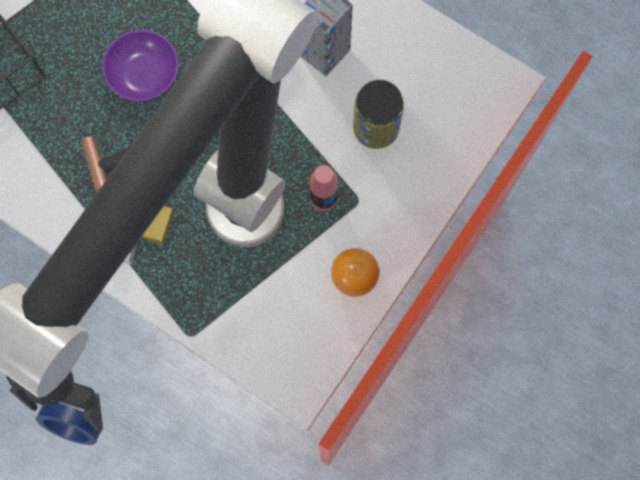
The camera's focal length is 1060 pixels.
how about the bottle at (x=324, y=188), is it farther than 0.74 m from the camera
yep

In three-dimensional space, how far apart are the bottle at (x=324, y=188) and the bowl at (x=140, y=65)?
0.44 m

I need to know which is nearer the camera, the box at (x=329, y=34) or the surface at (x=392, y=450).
the box at (x=329, y=34)

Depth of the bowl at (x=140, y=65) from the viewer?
1.93 m

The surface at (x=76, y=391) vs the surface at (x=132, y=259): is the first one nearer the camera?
yep

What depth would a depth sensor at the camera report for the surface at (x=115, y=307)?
2.59 m

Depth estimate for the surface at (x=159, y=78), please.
1.92 m

